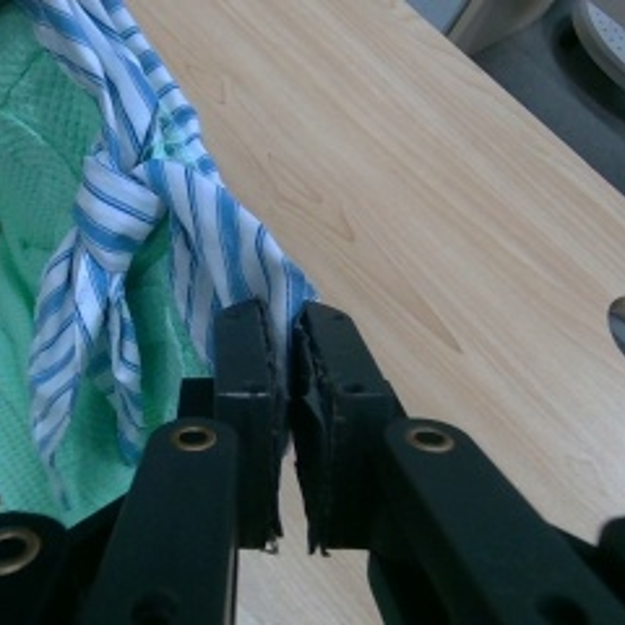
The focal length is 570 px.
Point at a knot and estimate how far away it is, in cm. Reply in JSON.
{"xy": [118, 209], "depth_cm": 10.0}
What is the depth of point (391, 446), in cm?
6.7
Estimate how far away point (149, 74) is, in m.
0.111
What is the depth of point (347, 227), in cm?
27.7
